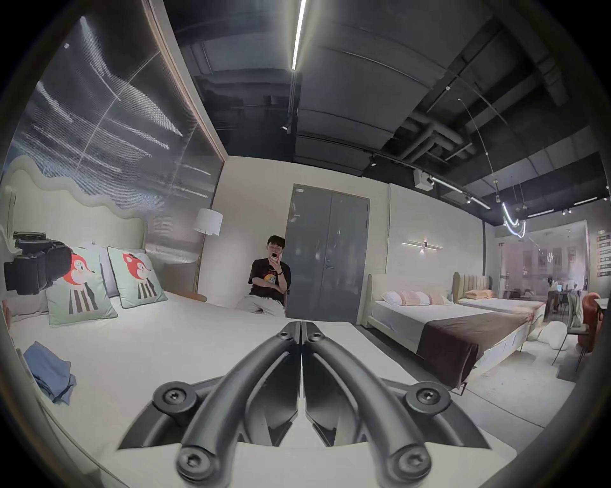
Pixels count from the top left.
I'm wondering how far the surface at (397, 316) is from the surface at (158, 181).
distance from the surface at (158, 181) to the surface at (397, 316) is roughly 3.21 m

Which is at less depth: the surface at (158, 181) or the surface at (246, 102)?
Between the surface at (158, 181) and the surface at (246, 102), the one closer to the camera is the surface at (158, 181).

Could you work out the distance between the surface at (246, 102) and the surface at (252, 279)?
Measured point to point, the surface at (246, 102) and the surface at (252, 279) are 3.20 m apart.

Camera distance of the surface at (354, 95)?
The surface at (354, 95) is at a depth of 1.50 m.

